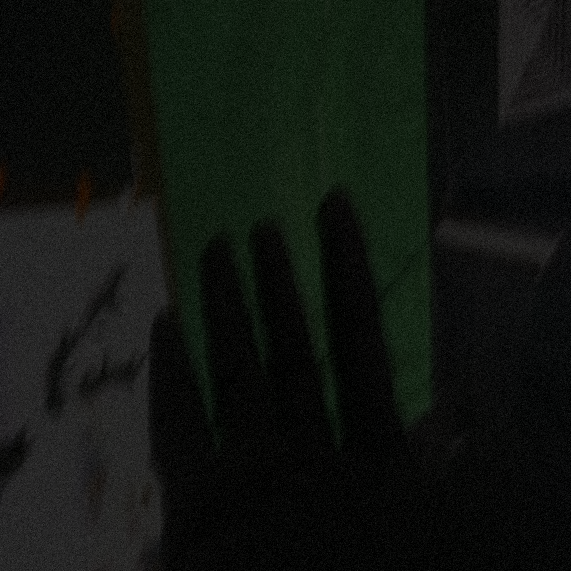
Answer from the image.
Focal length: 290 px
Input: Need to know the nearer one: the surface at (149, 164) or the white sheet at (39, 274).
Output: The white sheet at (39, 274)
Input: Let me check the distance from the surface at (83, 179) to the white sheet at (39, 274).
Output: ~6.8 centimeters
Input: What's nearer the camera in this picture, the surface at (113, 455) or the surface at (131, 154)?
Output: The surface at (113, 455)
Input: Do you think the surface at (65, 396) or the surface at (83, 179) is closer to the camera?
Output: The surface at (65, 396)
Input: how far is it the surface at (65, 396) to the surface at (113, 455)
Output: ~6.0 centimeters
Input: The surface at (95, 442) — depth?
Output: ~22.7 centimeters
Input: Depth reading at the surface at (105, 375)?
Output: ~24.8 centimeters
